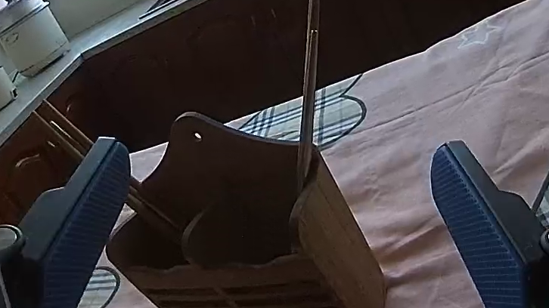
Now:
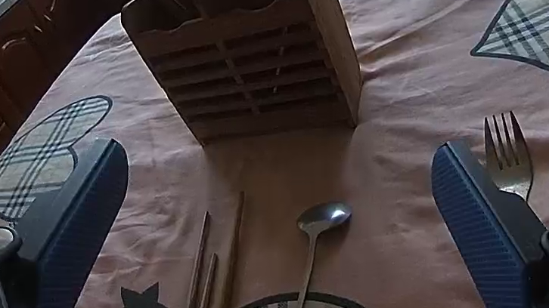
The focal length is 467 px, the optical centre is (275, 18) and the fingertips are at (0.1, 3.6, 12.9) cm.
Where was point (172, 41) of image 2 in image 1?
[165, 280]
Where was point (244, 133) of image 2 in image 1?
out of view
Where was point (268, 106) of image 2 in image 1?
out of view
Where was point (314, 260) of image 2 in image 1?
out of view
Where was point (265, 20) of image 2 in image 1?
[266, 276]
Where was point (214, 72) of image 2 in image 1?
[216, 307]
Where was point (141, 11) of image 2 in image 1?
[130, 239]
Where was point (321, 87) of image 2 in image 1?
out of view
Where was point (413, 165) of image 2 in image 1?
out of view
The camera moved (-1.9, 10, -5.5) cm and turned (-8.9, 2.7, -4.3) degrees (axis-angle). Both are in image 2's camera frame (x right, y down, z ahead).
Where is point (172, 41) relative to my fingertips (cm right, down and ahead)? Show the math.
Match in image 1: (165, 280)
Lens distortion: too large to triangulate
Estimated depth ≈ 32.4 cm
Right of the camera ≈ -7.3 cm
Down from the camera ≈ 1.6 cm
From the fingertips = (right, down, depth) - fingertips = (-7.3, 1.6, 32.4) - (0.1, 3.6, 12.9) = (-7.4, -2.0, 19.5) cm
Is that point where the fingertips would close? no
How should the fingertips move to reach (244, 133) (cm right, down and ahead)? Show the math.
Match in image 1: out of view, so can't triangulate
Estimated depth ≈ 35.7 cm
Right of the camera ≈ -2.4 cm
Down from the camera ≈ 9.1 cm
From the fingertips = (right, down, depth) - fingertips = (-2.4, 9.1, 35.7) - (0.1, 3.6, 12.9) = (-2.5, 5.5, 22.8) cm
Is that point where the fingertips would close? no
